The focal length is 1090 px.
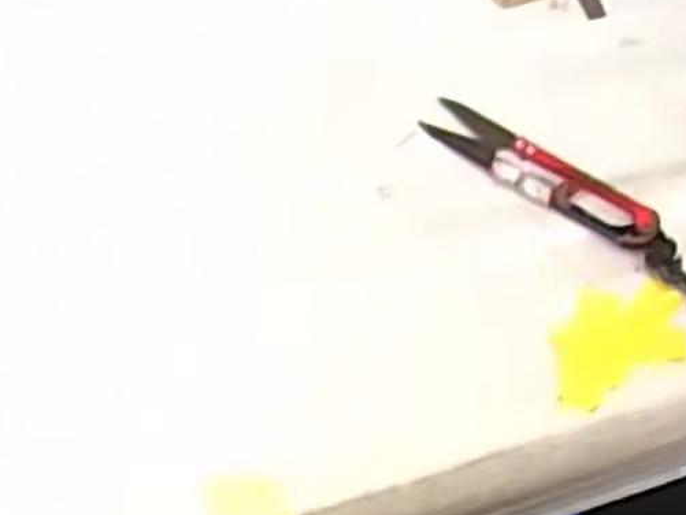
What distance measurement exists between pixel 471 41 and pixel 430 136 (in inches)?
2.16

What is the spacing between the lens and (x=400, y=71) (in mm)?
448

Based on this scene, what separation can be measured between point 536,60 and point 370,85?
6.9 cm

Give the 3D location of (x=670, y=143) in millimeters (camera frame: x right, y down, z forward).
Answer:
(125, -44, 415)

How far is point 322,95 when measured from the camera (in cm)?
45.1

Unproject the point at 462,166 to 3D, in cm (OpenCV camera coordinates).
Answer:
(4.5, -3.5, 41.3)

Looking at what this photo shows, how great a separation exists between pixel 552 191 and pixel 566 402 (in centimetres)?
8.1

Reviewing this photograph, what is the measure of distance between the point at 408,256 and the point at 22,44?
21.0 cm

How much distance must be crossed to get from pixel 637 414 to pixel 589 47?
0.544ft

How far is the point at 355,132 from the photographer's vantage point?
435 millimetres

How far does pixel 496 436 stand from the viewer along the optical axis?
1.188 feet

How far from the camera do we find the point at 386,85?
1.463 ft

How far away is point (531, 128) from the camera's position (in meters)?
0.422

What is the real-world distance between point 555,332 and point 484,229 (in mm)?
47

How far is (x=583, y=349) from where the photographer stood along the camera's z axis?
0.371 metres

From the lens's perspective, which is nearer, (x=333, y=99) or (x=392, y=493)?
(x=392, y=493)

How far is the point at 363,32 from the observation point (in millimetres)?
467

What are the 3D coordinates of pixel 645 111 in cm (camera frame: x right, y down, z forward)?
(11.9, -5.7, 42.4)

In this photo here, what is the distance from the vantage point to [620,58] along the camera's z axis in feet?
1.459

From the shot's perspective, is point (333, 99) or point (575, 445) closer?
point (575, 445)
